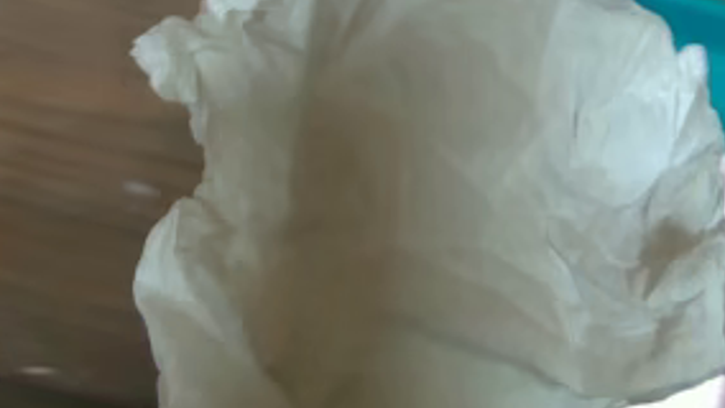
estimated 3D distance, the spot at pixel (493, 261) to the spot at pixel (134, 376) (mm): 242
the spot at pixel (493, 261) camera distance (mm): 92
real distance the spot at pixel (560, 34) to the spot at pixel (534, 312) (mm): 35
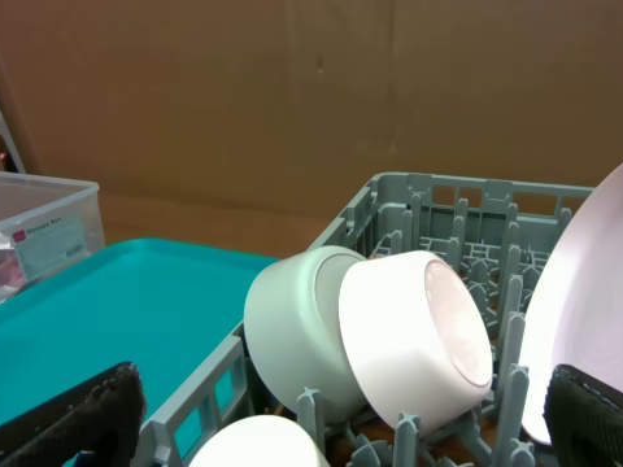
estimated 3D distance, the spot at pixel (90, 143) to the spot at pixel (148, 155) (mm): 150
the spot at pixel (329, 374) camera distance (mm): 235
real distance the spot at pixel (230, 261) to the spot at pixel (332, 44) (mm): 319
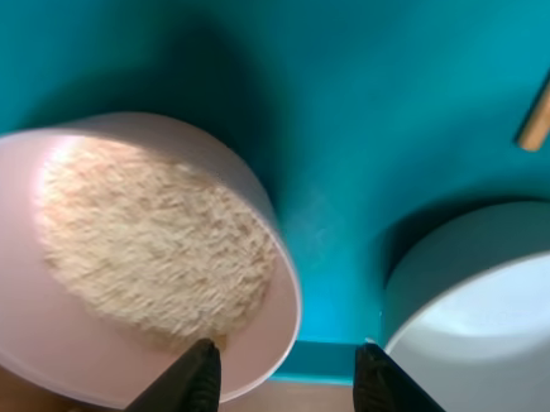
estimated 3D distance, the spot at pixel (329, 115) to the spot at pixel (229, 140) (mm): 37
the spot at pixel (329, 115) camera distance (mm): 145
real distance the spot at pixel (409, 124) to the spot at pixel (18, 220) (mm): 145
